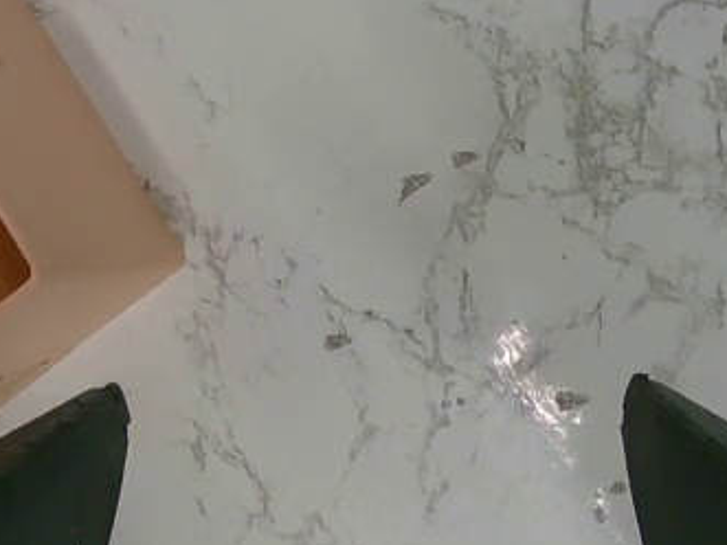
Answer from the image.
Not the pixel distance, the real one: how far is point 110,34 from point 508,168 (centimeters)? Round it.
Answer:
The distance is about 16 cm.
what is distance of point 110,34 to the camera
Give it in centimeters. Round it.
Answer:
I'd say 33 cm.
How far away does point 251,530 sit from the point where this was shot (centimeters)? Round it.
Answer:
Roughly 33 cm from the viewpoint.
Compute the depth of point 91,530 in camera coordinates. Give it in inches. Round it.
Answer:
Its depth is about 5 in.
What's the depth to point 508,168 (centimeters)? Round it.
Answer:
That's 29 cm.
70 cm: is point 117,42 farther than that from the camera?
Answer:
No
